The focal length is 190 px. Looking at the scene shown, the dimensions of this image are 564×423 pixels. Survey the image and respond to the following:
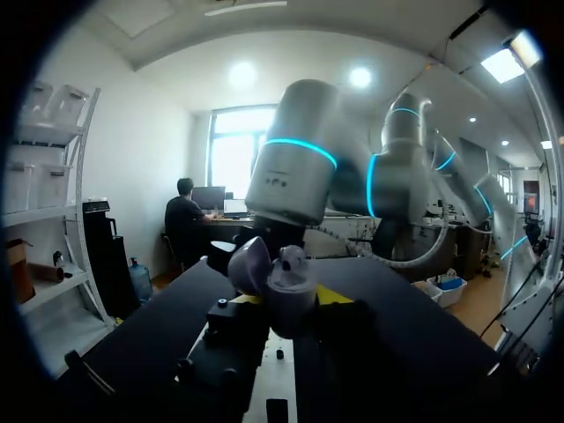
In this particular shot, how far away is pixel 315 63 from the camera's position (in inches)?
66.75

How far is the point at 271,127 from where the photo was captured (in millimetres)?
213

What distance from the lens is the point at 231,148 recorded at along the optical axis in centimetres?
289.2

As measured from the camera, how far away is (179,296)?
14.32 inches

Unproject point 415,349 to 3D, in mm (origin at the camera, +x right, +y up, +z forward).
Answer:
(198, -212, 184)

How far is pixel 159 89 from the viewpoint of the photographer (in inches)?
63.25

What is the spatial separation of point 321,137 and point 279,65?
2.351m

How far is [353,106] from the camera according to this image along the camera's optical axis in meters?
2.642

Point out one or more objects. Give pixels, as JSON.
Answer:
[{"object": "lavender earbud case", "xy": [284, 280]}]

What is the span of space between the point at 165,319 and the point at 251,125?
3.099 meters

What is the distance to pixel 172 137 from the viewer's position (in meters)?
2.197

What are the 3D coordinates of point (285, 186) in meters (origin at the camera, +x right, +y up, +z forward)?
(-0.004, 0.029, 0.185)

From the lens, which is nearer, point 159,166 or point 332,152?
point 332,152

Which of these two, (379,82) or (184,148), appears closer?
(379,82)

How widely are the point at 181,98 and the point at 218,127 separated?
0.915 m

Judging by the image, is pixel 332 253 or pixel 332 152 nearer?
pixel 332 152

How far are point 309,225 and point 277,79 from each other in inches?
103.43

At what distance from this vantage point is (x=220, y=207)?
8.758 ft
